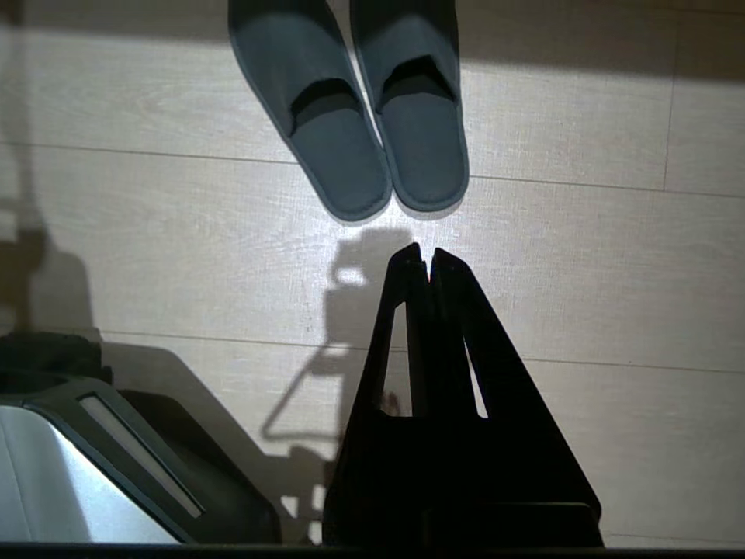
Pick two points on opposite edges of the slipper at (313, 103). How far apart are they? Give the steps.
Physical size ≈ 9.7 cm
Endpoints: (271, 119), (357, 87)
Apparent size = √((357 - 271)² + (119 - 87)²) = 92 px
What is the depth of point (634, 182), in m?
0.555
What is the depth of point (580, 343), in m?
0.563
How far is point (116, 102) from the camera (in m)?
0.534
